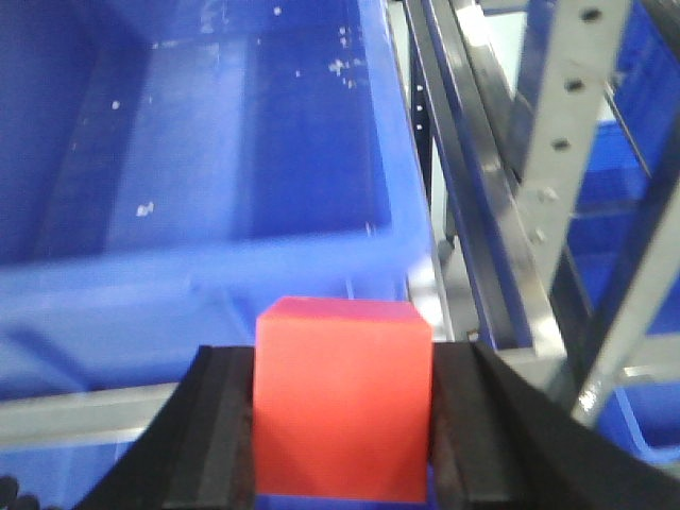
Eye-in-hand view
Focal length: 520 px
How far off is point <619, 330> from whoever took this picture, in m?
0.417 m.
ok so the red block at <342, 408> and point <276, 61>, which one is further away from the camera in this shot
Point <276, 61>.
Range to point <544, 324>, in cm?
41.1 cm.
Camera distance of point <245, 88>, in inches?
22.6 in.
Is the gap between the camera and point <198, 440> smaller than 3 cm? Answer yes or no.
No.
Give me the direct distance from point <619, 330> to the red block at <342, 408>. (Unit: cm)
38.8 cm.
